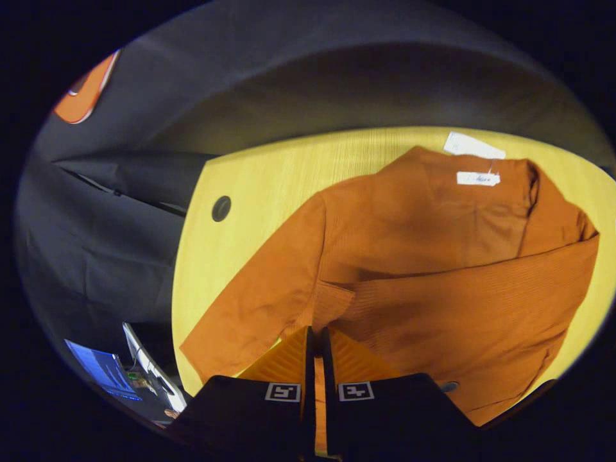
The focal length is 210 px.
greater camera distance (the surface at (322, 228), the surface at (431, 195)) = the surface at (322, 228)
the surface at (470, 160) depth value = 18.4 cm
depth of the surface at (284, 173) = 32.1 cm
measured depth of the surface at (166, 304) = 76.4 cm
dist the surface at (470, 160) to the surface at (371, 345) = 27.2 cm
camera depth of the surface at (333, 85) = 15.9 cm
